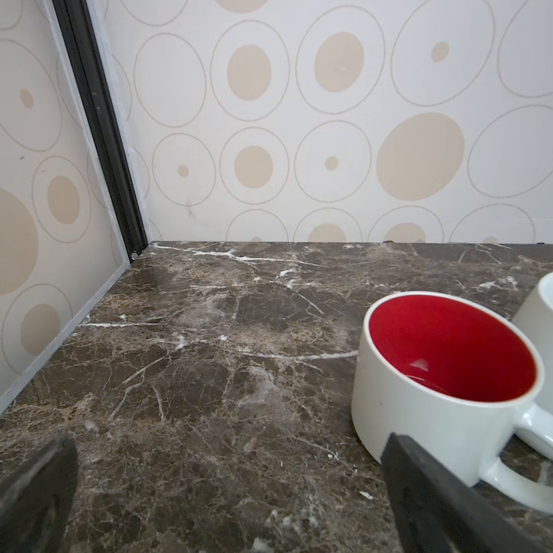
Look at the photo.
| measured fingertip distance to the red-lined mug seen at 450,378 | 199 mm |
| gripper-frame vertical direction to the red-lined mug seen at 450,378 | down |
